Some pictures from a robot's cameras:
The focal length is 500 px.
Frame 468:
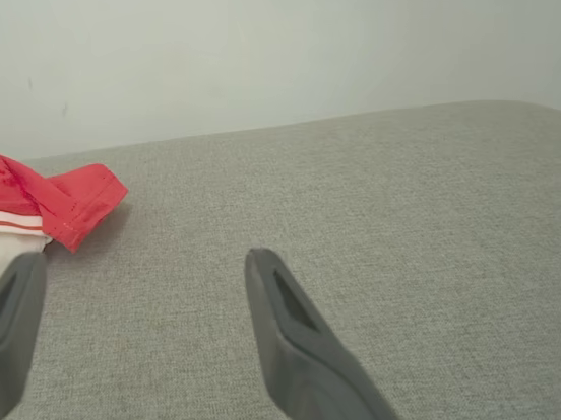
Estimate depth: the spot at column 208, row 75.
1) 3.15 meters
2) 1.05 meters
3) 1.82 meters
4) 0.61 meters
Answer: 4)
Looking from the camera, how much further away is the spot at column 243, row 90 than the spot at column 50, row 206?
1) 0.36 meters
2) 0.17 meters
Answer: 1)
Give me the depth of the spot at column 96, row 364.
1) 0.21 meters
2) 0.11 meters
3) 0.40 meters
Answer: 1)
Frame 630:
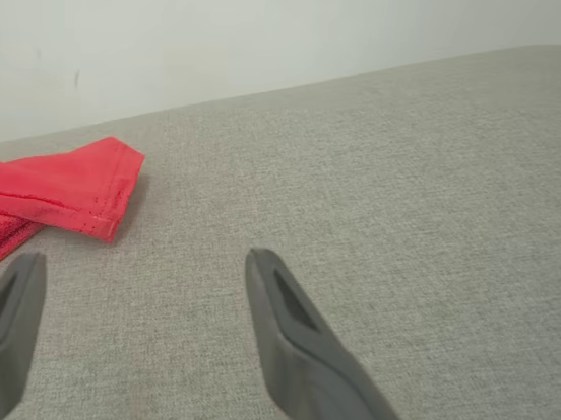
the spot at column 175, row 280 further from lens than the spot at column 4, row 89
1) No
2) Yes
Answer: 1)
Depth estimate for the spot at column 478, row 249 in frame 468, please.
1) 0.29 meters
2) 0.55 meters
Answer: 1)
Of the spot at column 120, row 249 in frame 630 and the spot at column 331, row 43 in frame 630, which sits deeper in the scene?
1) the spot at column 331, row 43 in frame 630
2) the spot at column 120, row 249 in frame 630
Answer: 1)
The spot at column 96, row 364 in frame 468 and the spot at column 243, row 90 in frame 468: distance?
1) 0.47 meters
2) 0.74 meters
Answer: 1)
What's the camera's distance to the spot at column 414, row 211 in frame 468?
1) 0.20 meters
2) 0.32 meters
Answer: 2)
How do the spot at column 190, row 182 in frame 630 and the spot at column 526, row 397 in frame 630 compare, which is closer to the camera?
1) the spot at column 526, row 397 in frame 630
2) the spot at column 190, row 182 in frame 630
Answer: 1)
